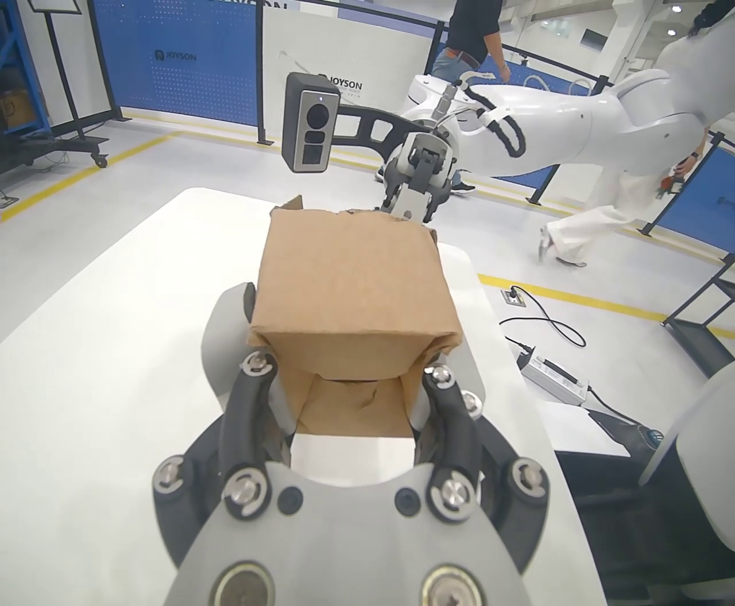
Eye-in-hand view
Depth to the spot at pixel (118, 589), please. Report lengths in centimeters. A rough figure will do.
It's roughly 15 centimeters from the lens.

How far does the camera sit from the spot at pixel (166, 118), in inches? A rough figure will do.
About 104 inches from the camera.

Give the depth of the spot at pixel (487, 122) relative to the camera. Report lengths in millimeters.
Roughly 214 millimeters from the viewpoint.

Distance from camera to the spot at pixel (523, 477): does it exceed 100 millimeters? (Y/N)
N.

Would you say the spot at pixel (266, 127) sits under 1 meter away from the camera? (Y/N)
N.

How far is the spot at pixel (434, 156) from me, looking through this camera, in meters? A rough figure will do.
Looks like 0.18 meters.

